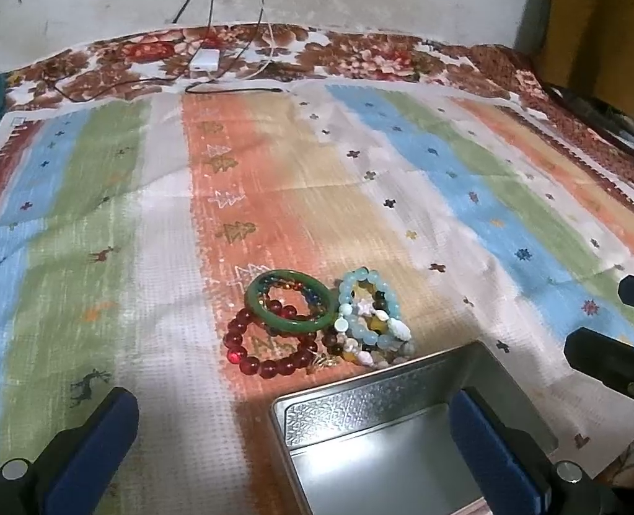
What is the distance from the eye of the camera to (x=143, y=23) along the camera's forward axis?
2.745ft

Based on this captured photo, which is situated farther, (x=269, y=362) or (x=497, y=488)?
(x=269, y=362)

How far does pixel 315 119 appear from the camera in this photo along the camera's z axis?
0.64 m

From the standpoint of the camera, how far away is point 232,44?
897 millimetres

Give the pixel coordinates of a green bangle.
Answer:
(287, 303)

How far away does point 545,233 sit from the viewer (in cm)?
46.5

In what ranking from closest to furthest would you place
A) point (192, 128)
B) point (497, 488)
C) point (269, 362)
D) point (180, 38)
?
point (497, 488), point (269, 362), point (192, 128), point (180, 38)

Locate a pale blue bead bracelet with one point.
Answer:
(370, 311)

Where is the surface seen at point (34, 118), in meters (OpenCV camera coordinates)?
(-0.568, -0.302, 0.584)

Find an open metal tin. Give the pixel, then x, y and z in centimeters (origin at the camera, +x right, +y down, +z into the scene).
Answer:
[336, 405], at (1.2, 8.2, 20.0)

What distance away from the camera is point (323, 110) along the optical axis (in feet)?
2.20

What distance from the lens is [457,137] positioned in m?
0.66

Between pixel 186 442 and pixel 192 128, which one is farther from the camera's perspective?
pixel 192 128

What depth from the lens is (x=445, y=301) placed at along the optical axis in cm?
33.8

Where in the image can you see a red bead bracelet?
[263, 355]

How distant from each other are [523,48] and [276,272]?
154.4cm

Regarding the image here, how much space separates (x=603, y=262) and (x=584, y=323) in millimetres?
197

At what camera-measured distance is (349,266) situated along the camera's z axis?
1.197ft

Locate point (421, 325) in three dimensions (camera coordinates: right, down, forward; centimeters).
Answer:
(9.1, 5.7, 31.6)

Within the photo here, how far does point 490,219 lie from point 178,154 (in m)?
0.43

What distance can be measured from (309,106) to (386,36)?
601mm
